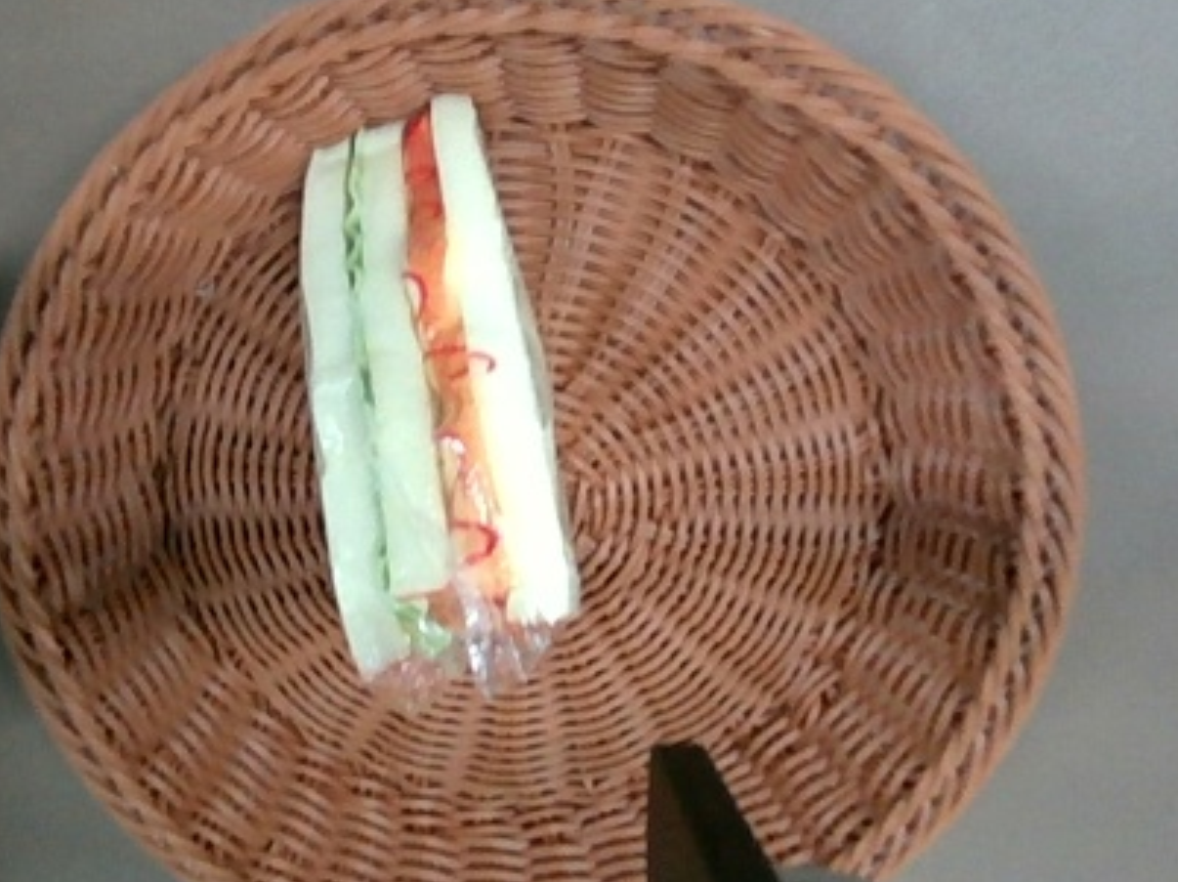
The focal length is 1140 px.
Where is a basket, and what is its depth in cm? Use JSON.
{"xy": [839, 411], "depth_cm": 33.0}
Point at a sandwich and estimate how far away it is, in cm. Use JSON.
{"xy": [435, 394], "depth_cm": 24.9}
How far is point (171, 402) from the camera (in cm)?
34.5
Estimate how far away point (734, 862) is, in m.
0.117
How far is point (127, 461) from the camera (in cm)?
34.0
